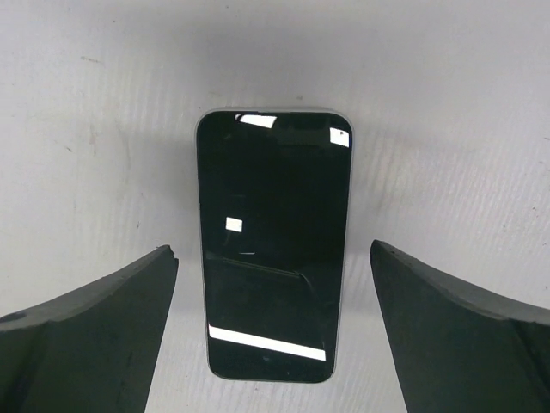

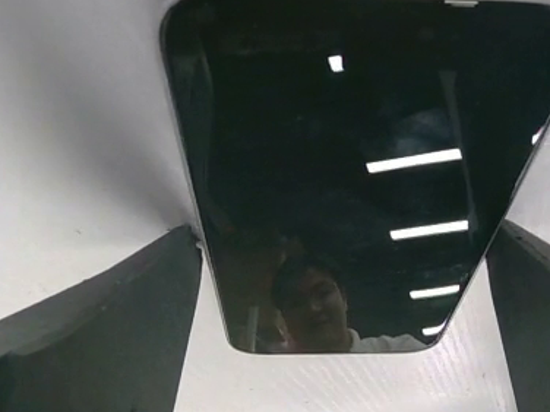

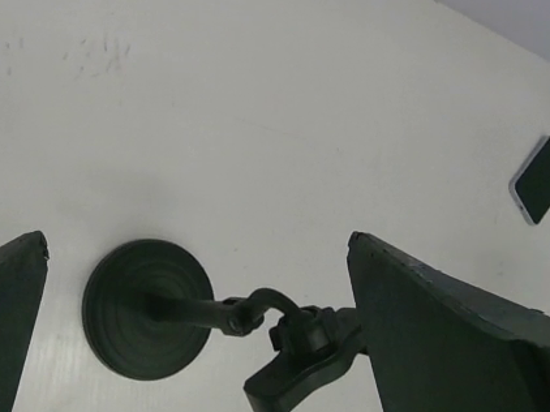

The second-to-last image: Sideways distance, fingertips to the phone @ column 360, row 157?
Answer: 4mm to the right
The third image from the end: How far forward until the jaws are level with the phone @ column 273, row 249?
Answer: 10mm
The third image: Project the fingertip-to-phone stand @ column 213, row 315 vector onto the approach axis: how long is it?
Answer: 56mm
